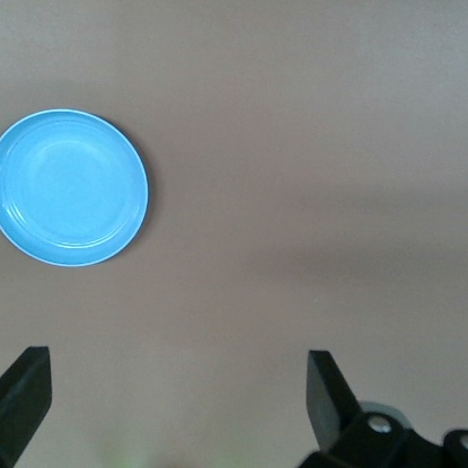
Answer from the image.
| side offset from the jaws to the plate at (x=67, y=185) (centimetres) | 16.8 left |
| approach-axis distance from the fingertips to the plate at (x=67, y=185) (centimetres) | 39.6 |
